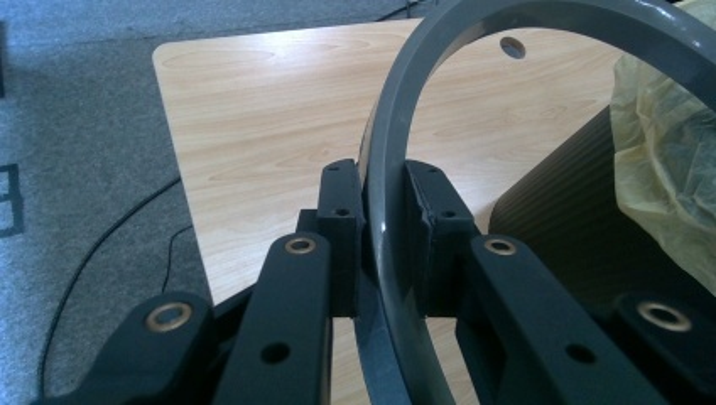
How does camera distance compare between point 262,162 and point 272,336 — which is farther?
point 262,162

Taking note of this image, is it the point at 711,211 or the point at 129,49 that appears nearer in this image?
the point at 711,211

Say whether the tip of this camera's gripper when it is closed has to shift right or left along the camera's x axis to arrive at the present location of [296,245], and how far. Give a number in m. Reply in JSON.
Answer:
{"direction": "left", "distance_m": 0.018}

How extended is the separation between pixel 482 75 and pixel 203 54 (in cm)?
40.8

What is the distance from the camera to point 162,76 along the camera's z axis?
0.443 metres

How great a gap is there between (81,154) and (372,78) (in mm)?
919

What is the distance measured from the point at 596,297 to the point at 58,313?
106.6 centimetres

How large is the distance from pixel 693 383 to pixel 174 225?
3.541ft

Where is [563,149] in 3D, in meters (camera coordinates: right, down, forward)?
(0.211, -0.055, 0.374)

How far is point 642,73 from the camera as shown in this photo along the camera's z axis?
246 mm

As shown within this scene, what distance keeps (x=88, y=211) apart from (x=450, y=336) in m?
0.981

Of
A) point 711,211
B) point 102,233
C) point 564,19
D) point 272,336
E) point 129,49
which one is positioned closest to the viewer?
point 272,336

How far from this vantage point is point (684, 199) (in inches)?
8.37

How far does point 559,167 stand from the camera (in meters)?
0.362

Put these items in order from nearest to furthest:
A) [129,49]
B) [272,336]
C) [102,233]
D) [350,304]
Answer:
[272,336], [350,304], [102,233], [129,49]

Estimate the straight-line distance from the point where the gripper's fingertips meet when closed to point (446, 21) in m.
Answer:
0.074

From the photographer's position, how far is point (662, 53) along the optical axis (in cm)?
16.5

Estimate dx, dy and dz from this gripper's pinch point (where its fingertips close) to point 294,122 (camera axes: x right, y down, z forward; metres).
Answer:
(-0.084, -0.096, 0.352)

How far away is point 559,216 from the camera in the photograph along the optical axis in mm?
350

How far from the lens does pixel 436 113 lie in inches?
20.50

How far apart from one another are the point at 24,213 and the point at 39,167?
0.130 meters

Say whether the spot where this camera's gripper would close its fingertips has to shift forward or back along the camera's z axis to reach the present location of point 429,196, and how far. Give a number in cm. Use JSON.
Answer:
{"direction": "back", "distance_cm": 1.9}

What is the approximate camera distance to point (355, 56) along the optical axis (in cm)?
52.9

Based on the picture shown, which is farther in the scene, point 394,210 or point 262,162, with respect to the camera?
point 262,162

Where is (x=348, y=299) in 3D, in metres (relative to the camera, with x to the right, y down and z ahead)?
(-0.002, 0.023, 0.089)

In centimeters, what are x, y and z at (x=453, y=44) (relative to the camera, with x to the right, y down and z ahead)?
(3.7, -6.1, 14.0)

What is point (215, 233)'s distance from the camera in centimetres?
38.2
